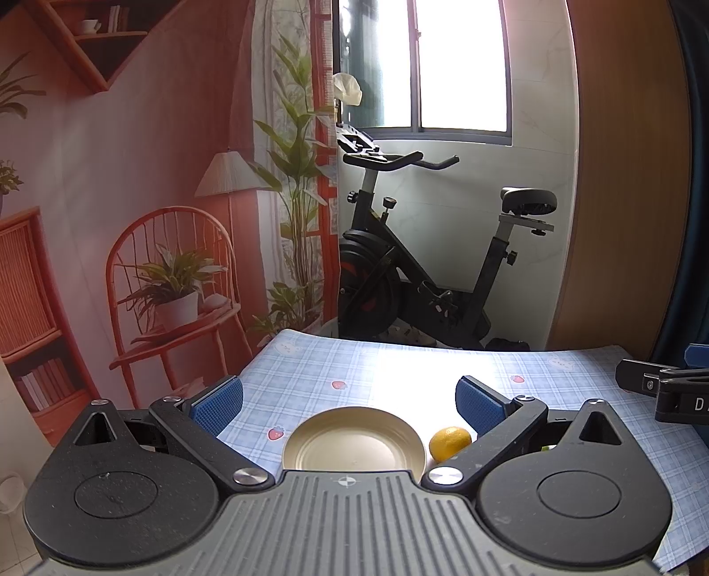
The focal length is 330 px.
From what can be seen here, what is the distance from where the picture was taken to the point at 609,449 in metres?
0.055

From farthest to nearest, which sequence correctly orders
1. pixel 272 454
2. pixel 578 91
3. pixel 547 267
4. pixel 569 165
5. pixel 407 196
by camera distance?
pixel 407 196 → pixel 547 267 → pixel 569 165 → pixel 578 91 → pixel 272 454

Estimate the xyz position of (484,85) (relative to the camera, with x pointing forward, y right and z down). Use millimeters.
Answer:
(1234, 649, -1022)

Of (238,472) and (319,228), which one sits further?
(319,228)

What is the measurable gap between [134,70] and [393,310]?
129.1cm

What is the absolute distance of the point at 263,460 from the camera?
42.4cm

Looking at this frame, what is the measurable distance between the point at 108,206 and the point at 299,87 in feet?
2.428

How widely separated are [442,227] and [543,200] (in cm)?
62.1

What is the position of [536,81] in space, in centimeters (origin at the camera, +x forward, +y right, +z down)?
(97.8, 77.8, -90.1)

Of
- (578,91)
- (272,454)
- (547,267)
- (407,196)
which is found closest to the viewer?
(272,454)

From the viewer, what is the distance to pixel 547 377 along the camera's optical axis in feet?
1.860

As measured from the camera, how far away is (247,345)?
106.7 cm

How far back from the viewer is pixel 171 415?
0.268 feet

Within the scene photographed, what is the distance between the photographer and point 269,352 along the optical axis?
689 millimetres

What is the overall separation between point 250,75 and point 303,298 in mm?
816

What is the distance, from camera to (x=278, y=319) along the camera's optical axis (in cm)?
116.0

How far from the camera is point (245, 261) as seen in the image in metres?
0.994

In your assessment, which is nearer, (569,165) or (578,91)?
(578,91)

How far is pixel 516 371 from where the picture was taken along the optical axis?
602 millimetres

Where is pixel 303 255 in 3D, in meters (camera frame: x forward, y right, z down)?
(1.192, -0.164, -0.160)

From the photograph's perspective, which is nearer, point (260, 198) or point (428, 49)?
point (260, 198)

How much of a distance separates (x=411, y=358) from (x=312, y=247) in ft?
2.272

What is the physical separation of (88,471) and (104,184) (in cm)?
78.3
